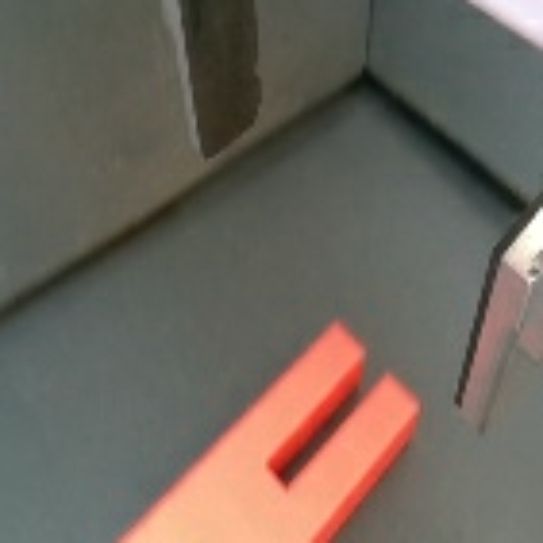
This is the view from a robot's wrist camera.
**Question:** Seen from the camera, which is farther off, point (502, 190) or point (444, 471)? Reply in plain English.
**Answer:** Point (502, 190) lies farther out.

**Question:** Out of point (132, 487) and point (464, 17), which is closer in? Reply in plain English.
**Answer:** Point (132, 487) is closer.

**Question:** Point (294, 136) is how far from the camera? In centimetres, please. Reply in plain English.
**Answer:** Its depth is about 30.4 centimetres.

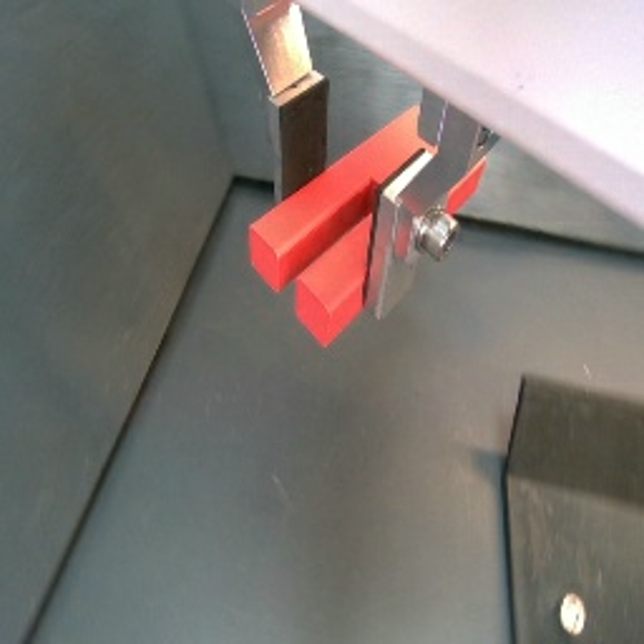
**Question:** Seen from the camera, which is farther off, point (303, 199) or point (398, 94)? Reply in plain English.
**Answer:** Point (398, 94) lies farther out.

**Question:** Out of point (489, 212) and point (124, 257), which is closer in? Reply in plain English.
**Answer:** Point (124, 257) is closer.

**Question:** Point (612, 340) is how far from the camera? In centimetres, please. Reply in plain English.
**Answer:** Its depth is about 25.1 centimetres.

